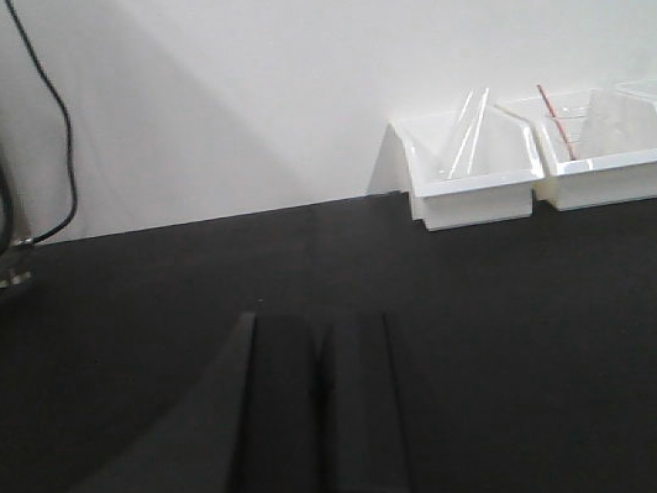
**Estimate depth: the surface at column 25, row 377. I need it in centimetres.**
58.5 centimetres

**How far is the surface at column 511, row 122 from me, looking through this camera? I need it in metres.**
0.769 metres

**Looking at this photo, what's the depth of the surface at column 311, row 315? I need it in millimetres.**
600 millimetres

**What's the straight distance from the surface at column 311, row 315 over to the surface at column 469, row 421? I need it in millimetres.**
214 millimetres

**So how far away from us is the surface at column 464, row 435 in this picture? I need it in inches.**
16.3 inches

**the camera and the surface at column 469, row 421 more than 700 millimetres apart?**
No

